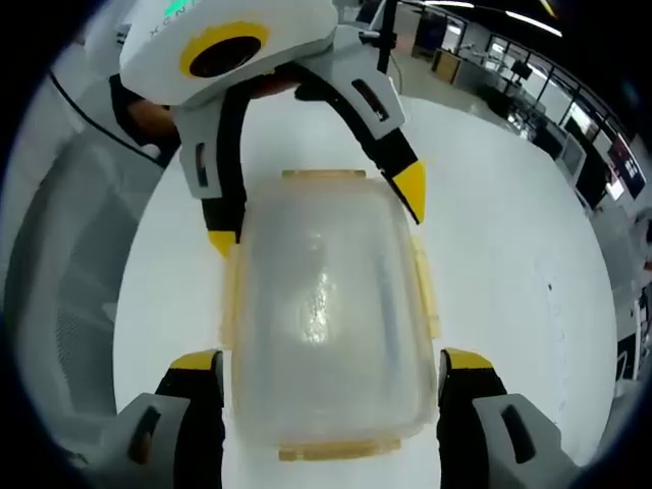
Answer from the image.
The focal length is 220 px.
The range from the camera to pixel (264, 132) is 12 inches.
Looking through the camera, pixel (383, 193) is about 7 inches away.
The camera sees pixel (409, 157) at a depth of 4 inches.
